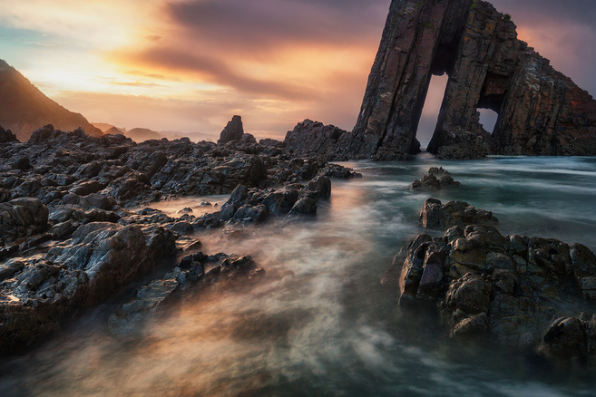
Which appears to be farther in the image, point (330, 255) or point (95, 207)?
point (95, 207)

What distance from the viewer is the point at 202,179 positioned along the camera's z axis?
15.2 metres

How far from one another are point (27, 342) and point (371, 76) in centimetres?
3726

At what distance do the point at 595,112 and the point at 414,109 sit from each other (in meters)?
20.1

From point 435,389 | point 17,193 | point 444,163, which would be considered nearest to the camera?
point 435,389

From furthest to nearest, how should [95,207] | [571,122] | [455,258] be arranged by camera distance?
[571,122] → [95,207] → [455,258]

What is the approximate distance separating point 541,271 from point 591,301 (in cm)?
70

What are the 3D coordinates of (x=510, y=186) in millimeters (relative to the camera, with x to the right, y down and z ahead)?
(10074, -632, 16041)

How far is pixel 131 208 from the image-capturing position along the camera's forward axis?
1243 cm

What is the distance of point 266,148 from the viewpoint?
3289cm

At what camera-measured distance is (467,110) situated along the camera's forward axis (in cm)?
3512

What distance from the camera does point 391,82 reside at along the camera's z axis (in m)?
34.7

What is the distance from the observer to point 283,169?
18.6 meters

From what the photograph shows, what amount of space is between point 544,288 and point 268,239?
226 inches

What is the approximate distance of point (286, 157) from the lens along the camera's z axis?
2462 centimetres

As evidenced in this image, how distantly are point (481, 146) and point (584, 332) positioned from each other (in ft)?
110

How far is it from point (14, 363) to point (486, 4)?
44.8 m

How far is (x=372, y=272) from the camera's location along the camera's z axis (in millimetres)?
6738

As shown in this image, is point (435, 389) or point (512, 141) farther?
point (512, 141)

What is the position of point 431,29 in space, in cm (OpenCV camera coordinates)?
(1393, -1772, 3435)

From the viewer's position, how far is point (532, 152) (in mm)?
36046

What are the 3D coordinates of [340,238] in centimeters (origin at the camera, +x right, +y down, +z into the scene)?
(110, 100, 880)

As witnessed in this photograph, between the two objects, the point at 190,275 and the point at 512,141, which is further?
the point at 512,141
